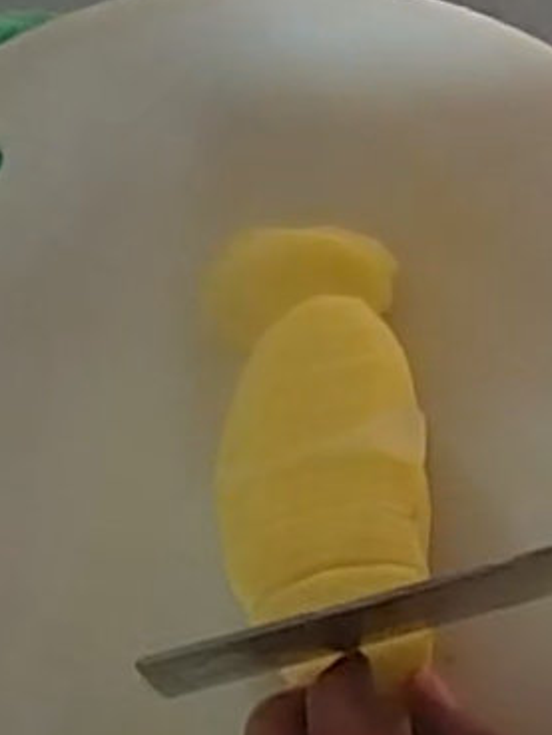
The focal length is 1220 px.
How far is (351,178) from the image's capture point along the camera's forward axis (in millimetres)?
446

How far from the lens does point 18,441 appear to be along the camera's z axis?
422 millimetres

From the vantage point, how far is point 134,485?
1.382 ft

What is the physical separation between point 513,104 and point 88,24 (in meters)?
0.167

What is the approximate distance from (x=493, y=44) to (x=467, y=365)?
13.6 centimetres

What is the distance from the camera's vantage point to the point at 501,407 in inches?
16.56

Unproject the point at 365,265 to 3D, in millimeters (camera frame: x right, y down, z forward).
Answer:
(32, -36, 433)

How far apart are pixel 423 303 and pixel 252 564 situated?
11.4 cm

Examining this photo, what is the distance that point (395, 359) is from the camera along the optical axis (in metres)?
0.405

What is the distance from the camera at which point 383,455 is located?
15.28 inches

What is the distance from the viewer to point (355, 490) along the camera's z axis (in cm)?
38.1

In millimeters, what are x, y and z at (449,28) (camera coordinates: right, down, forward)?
(69, -134, 471)

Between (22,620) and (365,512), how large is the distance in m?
0.117

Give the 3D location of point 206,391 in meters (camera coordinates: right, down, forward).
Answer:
(-0.024, 0.008, 0.429)

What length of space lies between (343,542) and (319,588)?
0.051 ft

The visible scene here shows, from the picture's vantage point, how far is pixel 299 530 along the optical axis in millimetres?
378

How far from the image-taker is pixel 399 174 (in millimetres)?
448
